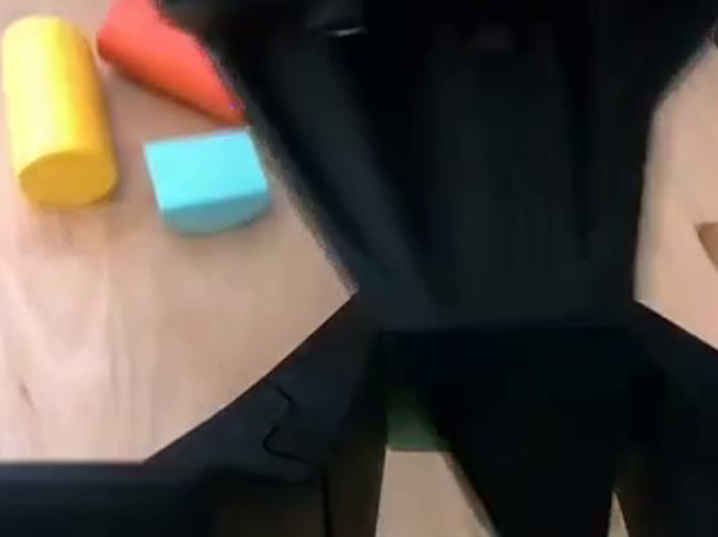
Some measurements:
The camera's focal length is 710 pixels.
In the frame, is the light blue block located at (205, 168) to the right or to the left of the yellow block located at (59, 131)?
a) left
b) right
b
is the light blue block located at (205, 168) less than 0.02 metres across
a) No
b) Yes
a
